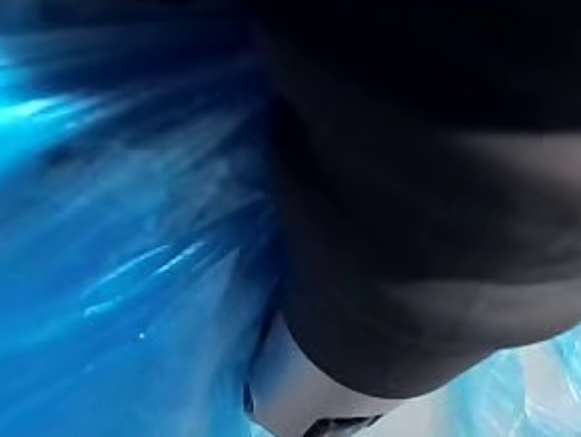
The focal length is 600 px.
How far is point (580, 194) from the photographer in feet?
0.245

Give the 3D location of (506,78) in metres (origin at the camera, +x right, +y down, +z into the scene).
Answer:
(0.024, -0.015, 0.069)

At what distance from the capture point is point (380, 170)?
83mm

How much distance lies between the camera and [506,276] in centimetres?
8.9

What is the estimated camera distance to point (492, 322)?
0.094 m

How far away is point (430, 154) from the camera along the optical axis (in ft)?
0.253

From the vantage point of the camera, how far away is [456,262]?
8.8 cm

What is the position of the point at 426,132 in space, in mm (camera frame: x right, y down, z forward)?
(16, -10, 76)

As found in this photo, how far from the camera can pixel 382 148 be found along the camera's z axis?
3.18 inches

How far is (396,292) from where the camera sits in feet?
0.311

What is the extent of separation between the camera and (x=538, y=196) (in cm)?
7.5

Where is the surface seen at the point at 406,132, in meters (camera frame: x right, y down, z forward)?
(0.014, -0.010, 0.077)

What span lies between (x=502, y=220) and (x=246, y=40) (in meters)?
0.058
